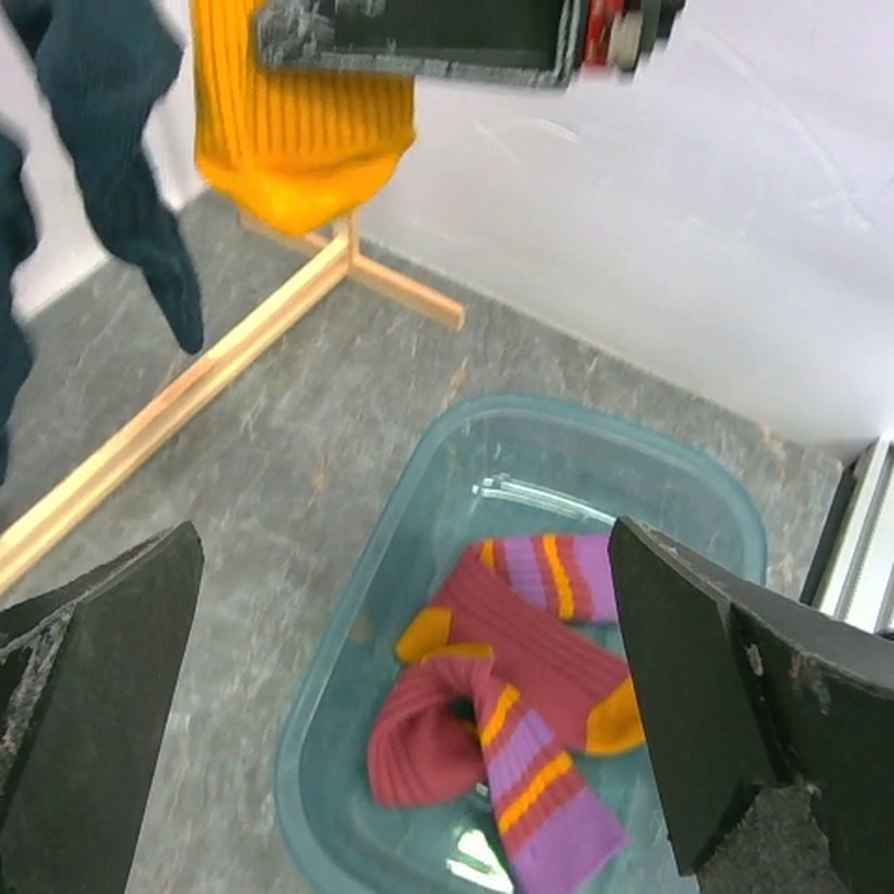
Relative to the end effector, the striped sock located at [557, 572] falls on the right.
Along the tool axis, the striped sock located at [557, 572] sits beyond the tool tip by 193 millimeters.
